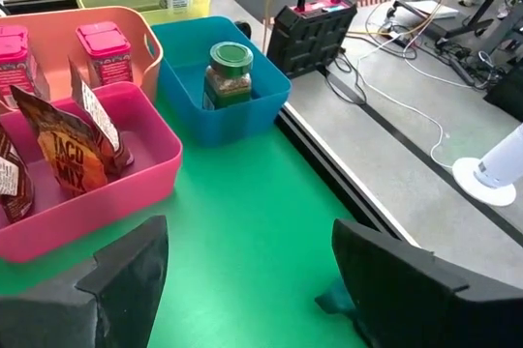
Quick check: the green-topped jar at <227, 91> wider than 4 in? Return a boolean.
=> False
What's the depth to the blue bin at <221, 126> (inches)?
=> It's roughly 14.2 in from the lens.
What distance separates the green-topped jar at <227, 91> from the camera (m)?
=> It's about 0.337 m away.
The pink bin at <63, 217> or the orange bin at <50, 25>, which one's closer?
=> The nearer one is the pink bin.
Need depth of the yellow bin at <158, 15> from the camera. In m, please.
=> Its depth is about 0.467 m.
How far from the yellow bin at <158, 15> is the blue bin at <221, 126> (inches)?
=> That's roughly 9.1 in.
